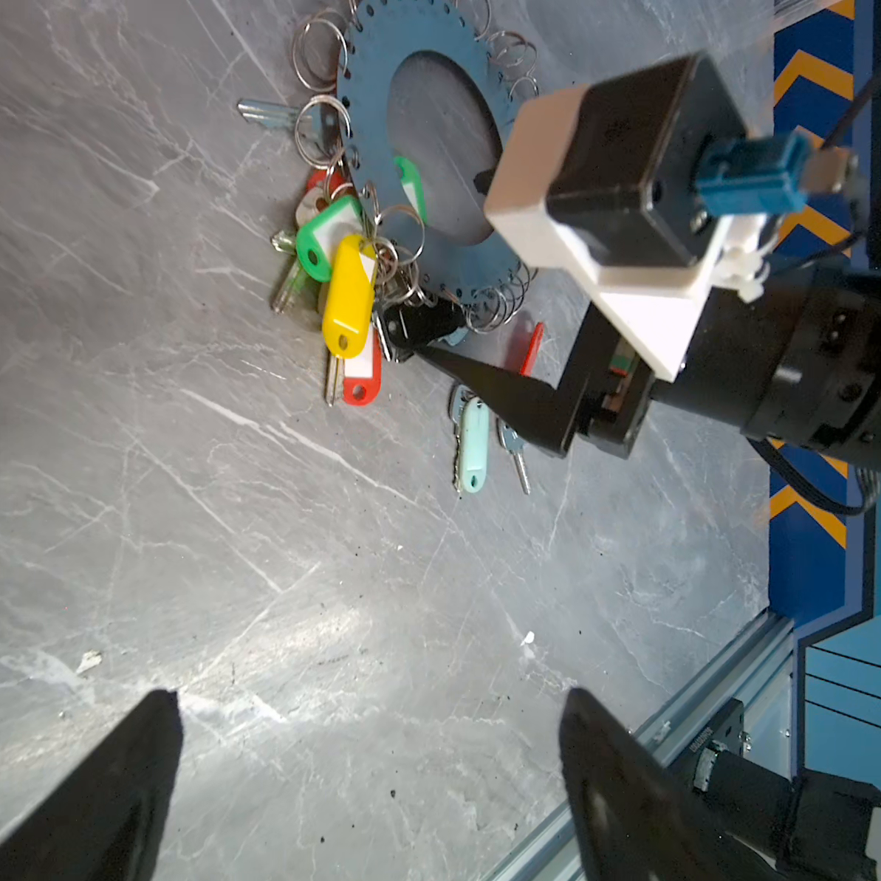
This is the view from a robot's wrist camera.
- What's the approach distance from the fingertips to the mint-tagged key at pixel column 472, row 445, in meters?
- Close to 0.175 meters.
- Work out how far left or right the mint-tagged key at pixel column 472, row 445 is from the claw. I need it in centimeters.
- For the mint-tagged key at pixel column 472, row 445: 5.8 centimeters right.
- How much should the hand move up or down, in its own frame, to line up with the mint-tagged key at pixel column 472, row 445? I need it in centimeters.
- The gripper's vertical error to the mint-tagged key at pixel column 472, row 445, expressed in its own frame, is 3.8 centimeters down.
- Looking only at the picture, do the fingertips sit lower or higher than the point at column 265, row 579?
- In the picture, the fingertips appear lower than the point at column 265, row 579.
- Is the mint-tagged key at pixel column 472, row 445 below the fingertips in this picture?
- No.
